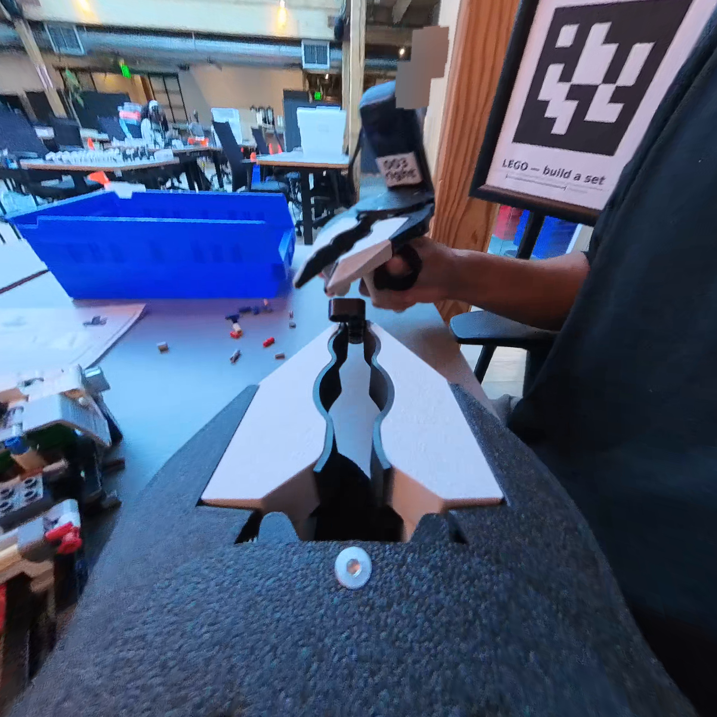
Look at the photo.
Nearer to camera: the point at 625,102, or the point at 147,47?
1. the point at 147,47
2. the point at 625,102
2
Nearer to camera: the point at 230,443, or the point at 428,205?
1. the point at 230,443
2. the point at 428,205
1
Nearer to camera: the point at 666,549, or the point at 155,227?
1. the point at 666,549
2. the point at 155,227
1
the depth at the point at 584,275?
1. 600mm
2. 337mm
2
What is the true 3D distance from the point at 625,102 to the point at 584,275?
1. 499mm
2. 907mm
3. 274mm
3
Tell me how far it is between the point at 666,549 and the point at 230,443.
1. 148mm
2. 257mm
2
